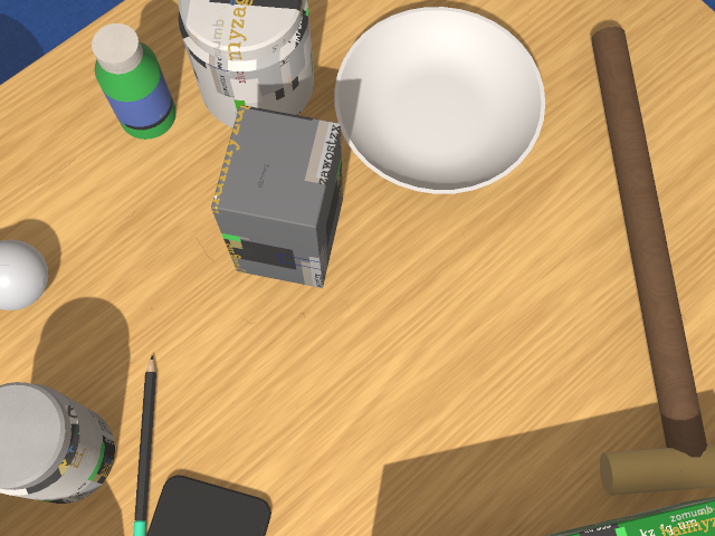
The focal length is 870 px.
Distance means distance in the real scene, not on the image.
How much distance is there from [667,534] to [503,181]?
27.5 cm

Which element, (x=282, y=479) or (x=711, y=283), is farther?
(x=711, y=283)

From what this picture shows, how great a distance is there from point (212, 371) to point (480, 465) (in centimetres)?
19.0

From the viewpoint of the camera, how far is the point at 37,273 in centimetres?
57.8

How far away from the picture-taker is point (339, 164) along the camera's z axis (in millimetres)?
556

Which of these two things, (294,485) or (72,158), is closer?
(294,485)

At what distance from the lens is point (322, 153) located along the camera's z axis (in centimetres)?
51.2

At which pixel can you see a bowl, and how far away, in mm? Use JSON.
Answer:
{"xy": [439, 99], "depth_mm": 654}

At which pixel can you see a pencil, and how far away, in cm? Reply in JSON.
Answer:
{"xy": [145, 450], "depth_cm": 56.8}

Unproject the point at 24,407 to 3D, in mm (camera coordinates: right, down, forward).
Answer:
(-184, 77, 480)

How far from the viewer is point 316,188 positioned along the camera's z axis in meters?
0.505

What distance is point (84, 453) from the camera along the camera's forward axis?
507mm

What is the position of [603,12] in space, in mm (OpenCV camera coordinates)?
(193, -200, 684)

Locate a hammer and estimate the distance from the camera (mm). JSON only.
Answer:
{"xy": [654, 294], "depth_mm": 586}

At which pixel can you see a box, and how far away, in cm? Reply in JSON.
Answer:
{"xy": [280, 194], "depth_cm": 50.4}

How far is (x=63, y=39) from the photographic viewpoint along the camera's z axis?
1.599 m

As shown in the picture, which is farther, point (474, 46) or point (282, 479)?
point (474, 46)

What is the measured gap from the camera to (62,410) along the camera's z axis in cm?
48.3

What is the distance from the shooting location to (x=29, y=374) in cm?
59.1

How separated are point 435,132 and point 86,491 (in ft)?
1.136

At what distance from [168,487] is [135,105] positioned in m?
0.258
